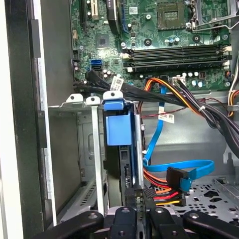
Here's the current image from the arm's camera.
camera to the motherboard seen at column 167, row 39 distance pls
a) 31 cm
b) 63 cm
c) 15 cm
a
camera to the drive cage seen at column 88, row 150 distance pls
a) 33 cm
b) 18 cm
c) 60 cm
d) 109 cm
a
camera to point column 209, row 107 distance pls
a) 2 cm
b) 11 cm
c) 25 cm
d) 5 cm
c
camera to point column 200, row 187 distance pls
a) 7 cm
b) 14 cm
c) 30 cm
c
camera to point column 139, row 63 distance pls
a) 53 cm
b) 30 cm
b
camera to point column 152, row 143 distance pls
a) 26 cm
b) 49 cm
c) 14 cm
d) 93 cm
a
How far do you reckon the motherboard seen at column 167, row 39 is from the drive cage seen at column 88, row 150?
a) 45 cm
b) 22 cm
b
